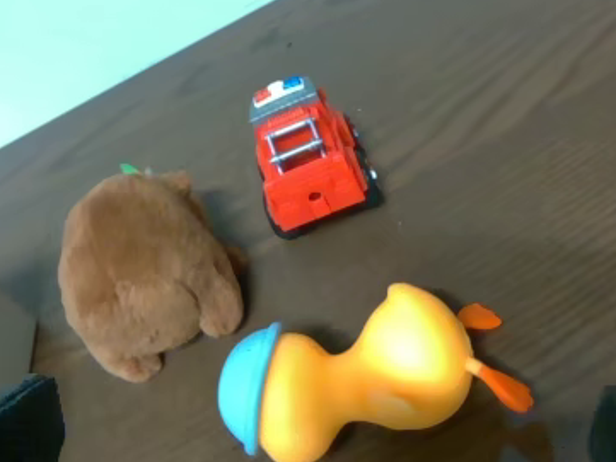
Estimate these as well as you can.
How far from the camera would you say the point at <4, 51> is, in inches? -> 21.3in
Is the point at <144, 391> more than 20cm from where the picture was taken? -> Yep
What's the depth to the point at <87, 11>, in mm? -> 541mm
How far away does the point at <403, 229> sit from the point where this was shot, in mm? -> 303mm
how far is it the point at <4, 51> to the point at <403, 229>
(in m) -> 0.458m
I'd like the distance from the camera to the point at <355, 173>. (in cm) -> 29.1cm
